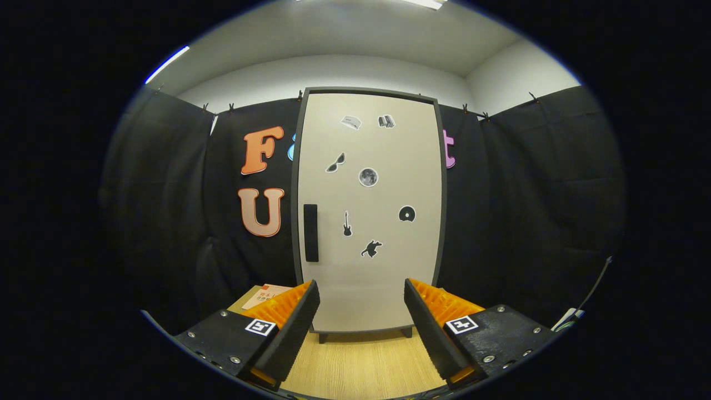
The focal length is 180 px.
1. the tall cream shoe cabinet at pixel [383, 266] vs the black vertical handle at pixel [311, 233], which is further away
The tall cream shoe cabinet
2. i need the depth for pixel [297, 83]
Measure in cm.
Approximately 106.1 cm
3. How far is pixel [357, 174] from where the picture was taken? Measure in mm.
Approximately 412 mm
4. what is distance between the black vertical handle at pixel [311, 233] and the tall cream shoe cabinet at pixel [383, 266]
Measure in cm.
Approximately 20.4 cm
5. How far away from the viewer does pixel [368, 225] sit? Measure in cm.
Approximately 42.0 cm
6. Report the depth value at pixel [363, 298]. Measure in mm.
Approximately 426 mm
